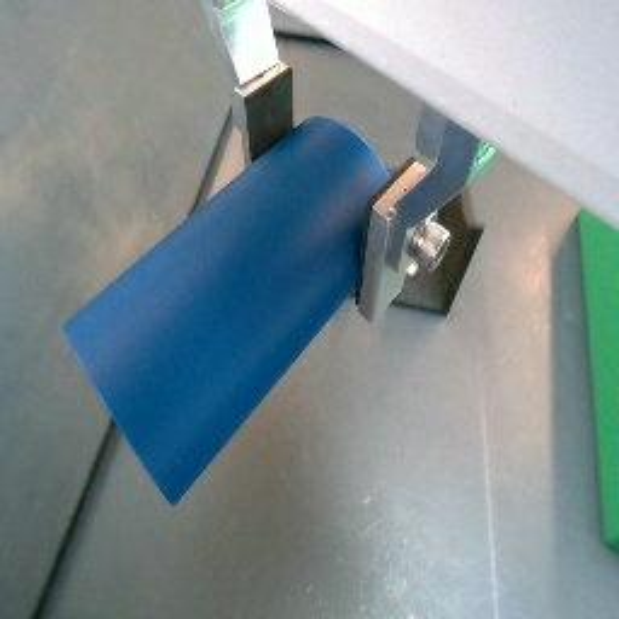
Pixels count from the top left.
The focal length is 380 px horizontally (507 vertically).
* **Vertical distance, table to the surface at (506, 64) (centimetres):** 21.9
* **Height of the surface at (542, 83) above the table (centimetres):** 21.8
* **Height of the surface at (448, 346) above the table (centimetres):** 0.0
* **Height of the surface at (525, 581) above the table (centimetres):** 0.0
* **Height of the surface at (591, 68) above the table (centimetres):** 22.1
